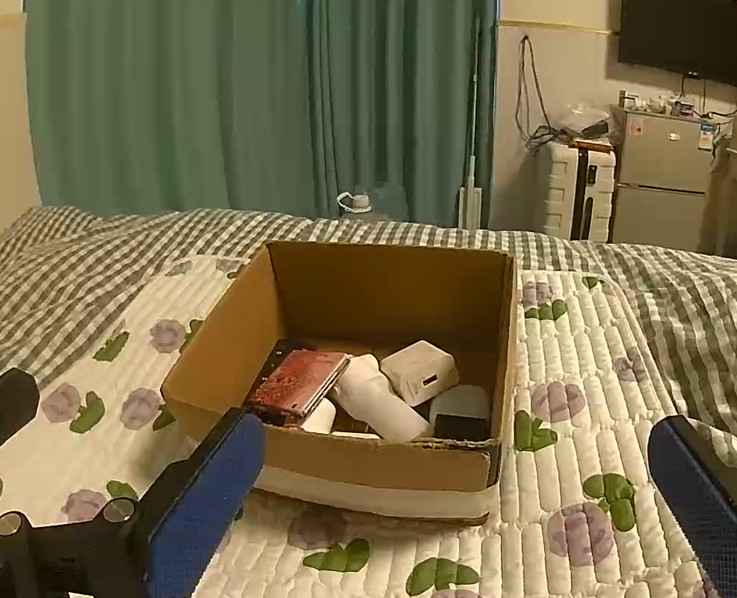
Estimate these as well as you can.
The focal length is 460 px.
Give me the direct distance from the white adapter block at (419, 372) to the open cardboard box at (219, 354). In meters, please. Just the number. 0.159
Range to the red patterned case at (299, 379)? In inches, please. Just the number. 14.2
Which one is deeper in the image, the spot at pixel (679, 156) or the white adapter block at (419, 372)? spot at pixel (679, 156)
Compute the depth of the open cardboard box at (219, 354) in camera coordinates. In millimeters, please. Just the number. 350
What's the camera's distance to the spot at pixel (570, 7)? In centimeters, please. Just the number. 162.8
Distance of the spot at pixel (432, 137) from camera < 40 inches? no
